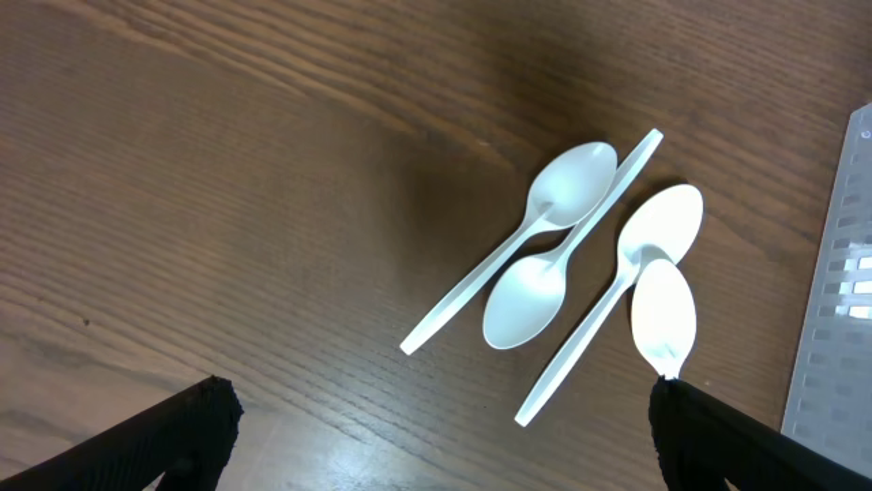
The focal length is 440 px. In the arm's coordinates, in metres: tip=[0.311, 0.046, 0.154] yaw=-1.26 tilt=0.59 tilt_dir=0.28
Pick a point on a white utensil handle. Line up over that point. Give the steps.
White utensil handle: at (567, 356)
Spot straight below the gripper: (429, 342)
Offset right in the picture ≈ 0.081 m
Offset up in the picture ≈ -0.007 m
Picture right, in the arm's axes = (cos(yaw), sin(yaw)) = (cos(-1.26), sin(-1.26)) = (0.306, -0.952)
Picture up, in the arm's axes = (-sin(yaw), cos(yaw)) = (0.952, 0.306)
Move = offset right × picture right + offset up × picture up = 0.081 × (0.306, -0.952) + (-0.007) × (0.952, 0.306) = (0.018, -0.079) m
Goal = tip + move = (0.311, 0.046) + (0.018, -0.079) = (0.329, -0.033) m
Distance to move = √(0.018² + (-0.079)²) = 0.081 m
Lined up before moving (within 0.02 m)? 0.081 ≥ 0.02, so no
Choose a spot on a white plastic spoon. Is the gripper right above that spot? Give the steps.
White plastic spoon: at (664, 311)
Spot straight below the gripper: (429, 342)
Offset right in the picture ≈ 0.134 m
Offset up in the picture ≈ 0.020 m
Picture right, in the arm's axes = (cos(yaw), sin(yaw)) = (cos(-1.26), sin(-1.26)) = (0.306, -0.952)
Picture up, in the arm's axes = (-sin(yaw), cos(yaw)) = (0.952, 0.306)
Move = offset right × picture right + offset up × picture up = 0.134 × (0.306, -0.952) + 0.020 × (0.952, 0.306) = (0.060, -0.121) m
Goal = tip + move = (0.311, 0.046) + (0.060, -0.121) = (0.371, -0.075) m
Distance to move = √(0.060² + (-0.121)²) = 0.135 m
Lined up (within 0.02 m)? 0.135 ≥ 0.02, so no
